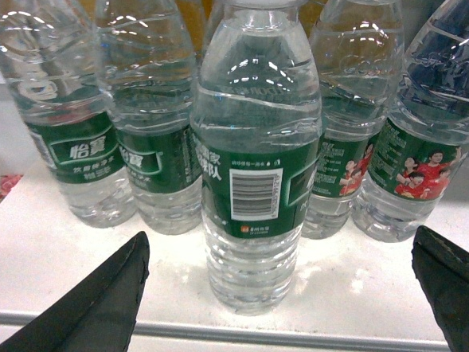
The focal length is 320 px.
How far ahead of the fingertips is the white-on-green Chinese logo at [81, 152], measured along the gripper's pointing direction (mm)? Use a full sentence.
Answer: In the pointing direction, the distance still to close between the jaws and the white-on-green Chinese logo at [81, 152] is 125 mm.
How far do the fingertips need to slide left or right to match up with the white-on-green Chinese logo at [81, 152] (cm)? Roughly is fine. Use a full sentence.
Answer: The left/right gap between the gripper fingers and the white-on-green Chinese logo at [81, 152] measures 13 cm left.
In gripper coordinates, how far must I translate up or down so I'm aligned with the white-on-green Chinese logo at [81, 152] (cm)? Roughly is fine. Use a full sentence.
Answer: The up/down offset of the white-on-green Chinese logo at [81, 152] from the tool axis, in the gripper frame, is 3 cm down.
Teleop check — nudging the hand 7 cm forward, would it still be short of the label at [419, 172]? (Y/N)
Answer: Y
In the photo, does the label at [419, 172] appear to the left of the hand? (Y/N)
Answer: N
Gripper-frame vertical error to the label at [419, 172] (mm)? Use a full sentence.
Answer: The up/down move of the end effector in its own frame that lines it up with the label at [419, 172] is 44 mm down.
